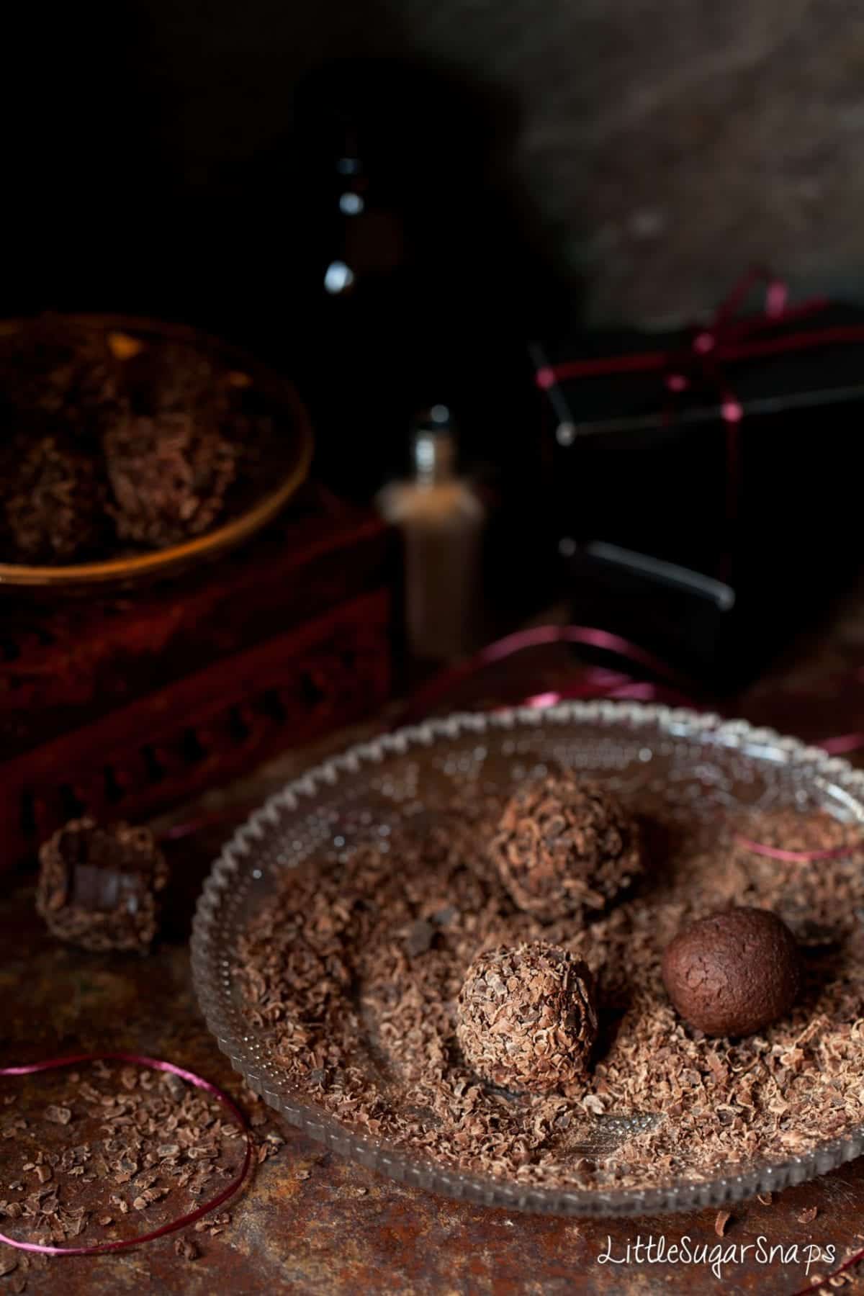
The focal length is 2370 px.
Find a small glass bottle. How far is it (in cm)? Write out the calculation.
Location: (438, 543)
Opposite edges: (428, 411), (448, 660)
Span in the image = √((448 − 428)² + (660 − 411)²) = 250 px
True span ≈ 7.9 cm
Distance from the camera = focal length × true span / span in the image = 2370 × 7.9 / 250 = 74.9 cm
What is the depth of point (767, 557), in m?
0.73
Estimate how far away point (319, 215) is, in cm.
72.9
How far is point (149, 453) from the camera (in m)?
0.66
